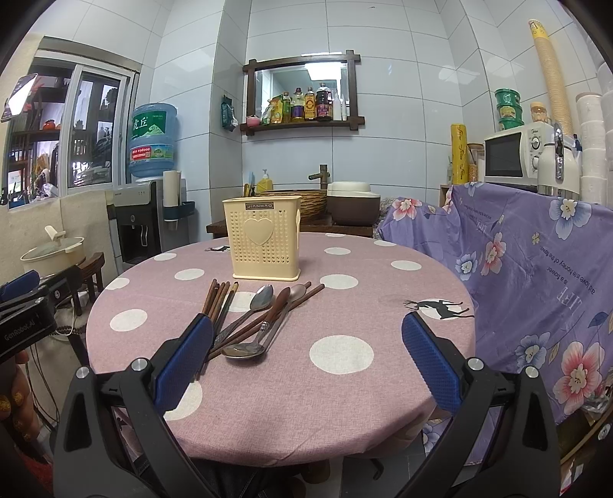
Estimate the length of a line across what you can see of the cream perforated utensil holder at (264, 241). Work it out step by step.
Actual span ≈ 13.3 cm
Edges: (229, 238), (298, 238)
Span in the image = 298 - 229 = 69 px
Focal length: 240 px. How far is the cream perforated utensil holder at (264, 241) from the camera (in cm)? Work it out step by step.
Depth = focal length * actual span / span in the image = 240 * 13.3 / 69 = 46.3 cm
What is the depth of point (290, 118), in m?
1.271
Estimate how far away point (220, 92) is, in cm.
106.6
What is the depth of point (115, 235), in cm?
95.2
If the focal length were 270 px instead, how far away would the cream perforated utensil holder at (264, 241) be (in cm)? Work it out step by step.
Depth = focal length * actual span / span in the image = 270 * 13.3 / 69 = 52.0 cm
